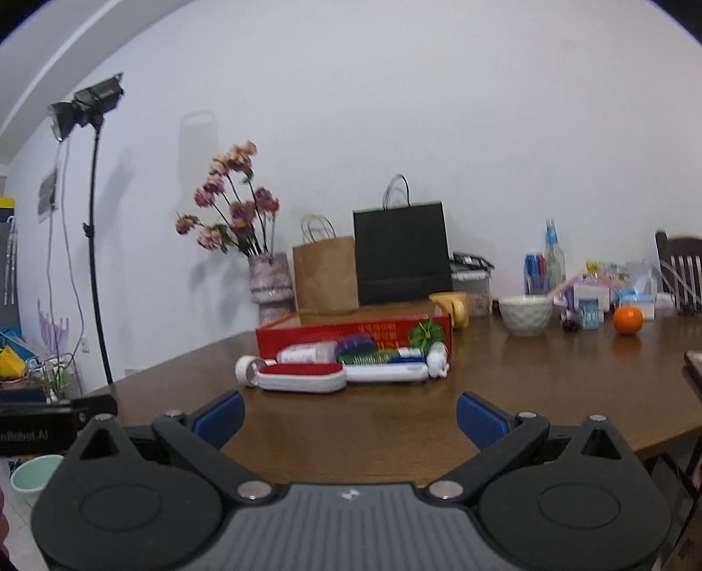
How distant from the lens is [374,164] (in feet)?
3.094

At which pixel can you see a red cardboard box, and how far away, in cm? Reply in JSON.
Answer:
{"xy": [351, 336], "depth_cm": 49.0}

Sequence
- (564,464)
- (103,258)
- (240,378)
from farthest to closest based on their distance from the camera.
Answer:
1. (103,258)
2. (240,378)
3. (564,464)

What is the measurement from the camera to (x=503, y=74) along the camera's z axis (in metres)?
0.794

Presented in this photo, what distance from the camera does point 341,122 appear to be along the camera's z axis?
0.941 meters

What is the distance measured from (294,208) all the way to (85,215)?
1.282m

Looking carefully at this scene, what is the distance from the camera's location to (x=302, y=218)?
1.016 meters

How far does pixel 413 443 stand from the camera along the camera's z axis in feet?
0.873

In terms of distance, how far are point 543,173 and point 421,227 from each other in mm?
469

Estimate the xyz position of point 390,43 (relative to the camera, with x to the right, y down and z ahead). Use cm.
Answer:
(13.5, -97.8, 85.4)

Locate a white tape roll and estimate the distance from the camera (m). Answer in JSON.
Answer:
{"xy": [246, 369], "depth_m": 0.444}

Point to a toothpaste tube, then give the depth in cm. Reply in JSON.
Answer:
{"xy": [386, 372], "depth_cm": 40.8}

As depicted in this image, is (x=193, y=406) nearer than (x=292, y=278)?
Yes

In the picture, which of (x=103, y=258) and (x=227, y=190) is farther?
(x=103, y=258)

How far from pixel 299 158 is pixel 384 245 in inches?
17.37

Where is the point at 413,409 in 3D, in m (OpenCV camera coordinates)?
(0.065, 0.098, 0.336)

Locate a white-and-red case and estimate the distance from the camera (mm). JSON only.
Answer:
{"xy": [303, 378], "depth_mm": 409}

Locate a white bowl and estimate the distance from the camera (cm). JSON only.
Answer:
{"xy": [524, 314], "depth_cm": 56.2}

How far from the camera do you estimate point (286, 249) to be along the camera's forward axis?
3.423 feet

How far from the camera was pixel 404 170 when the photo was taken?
3.042 ft

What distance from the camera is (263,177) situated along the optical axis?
1.025 metres

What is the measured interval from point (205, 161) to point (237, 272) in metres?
0.473
